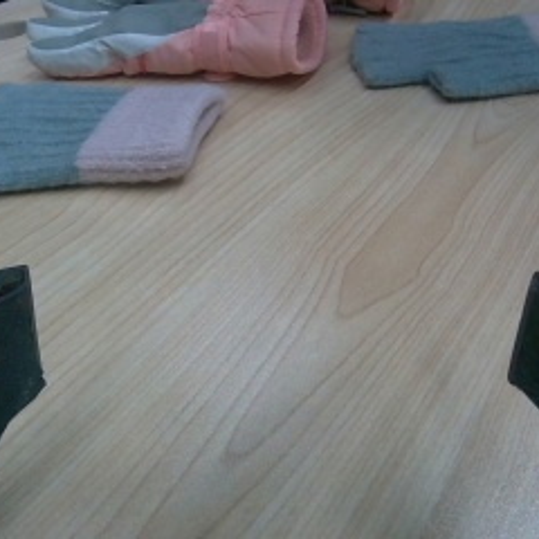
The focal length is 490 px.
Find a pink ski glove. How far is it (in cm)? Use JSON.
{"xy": [254, 39], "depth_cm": 26.7}
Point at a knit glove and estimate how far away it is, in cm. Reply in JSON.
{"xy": [46, 135], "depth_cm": 24.3}
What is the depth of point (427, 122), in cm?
24.5
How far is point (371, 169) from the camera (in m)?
0.219
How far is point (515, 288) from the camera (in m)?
0.162
